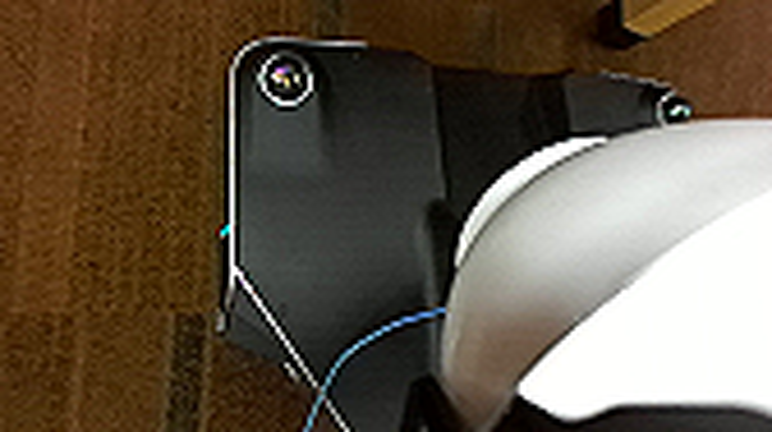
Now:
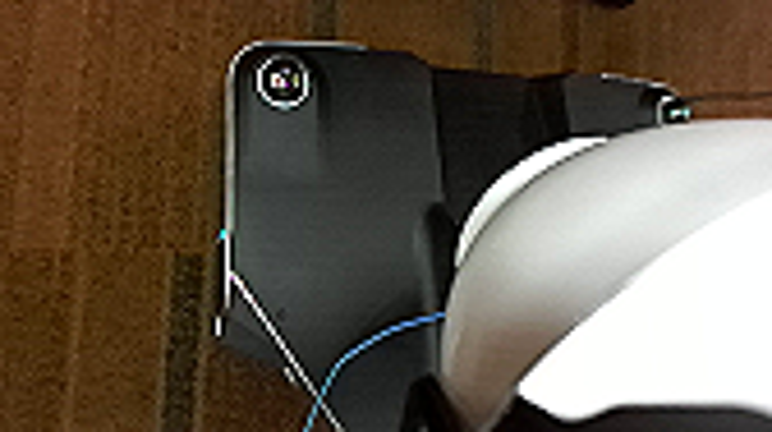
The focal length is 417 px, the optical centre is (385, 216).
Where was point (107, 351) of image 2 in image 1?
[107, 416]
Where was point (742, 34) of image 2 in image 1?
[741, 70]
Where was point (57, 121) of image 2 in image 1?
[57, 184]
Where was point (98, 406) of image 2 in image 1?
out of view
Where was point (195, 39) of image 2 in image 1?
[196, 95]
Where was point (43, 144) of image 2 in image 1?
[43, 207]
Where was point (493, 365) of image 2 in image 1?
on the gripper
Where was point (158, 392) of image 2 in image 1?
out of view
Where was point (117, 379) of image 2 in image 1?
out of view
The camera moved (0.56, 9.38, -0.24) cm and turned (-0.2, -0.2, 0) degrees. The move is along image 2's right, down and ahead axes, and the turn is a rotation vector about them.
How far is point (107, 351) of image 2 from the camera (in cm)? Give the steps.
Same point in image 1: (107, 416)
Lens distortion: small
Corrected for the turn = (107, 416) rotated by (0.2, 0.2, 0) degrees = (110, 414)
Shift in y = 414 - 351 = 63 px
Pixels from centre = 414 - 216 = 198 px
Depth = (focal length * move down - pixels from centre * move ahead) / shift = (417 * 9.38 - 198 * (-0.24)) / 63 = (3911.46 - (-47.52)) / 63 = 3958.98 / 63 = 62.8 cm
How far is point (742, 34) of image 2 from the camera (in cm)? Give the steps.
Same point in image 1: (741, 70)
Lens distortion: small
Corrected for the turn = (741, 70) rotated by (0.2, 0.2, 0) degrees = (744, 68)
Shift in y = 68 - 34 = 34 px
Pixels from centre = 68 - 216 = -148 px
Depth = (focal length * move down - pixels from centre * move ahead) / shift = (417 * 9.38 - (-148) * (-0.24)) / 34 = (3911.46 - 35.52) / 34 = 3875.94 / 34 = 114.0 cm
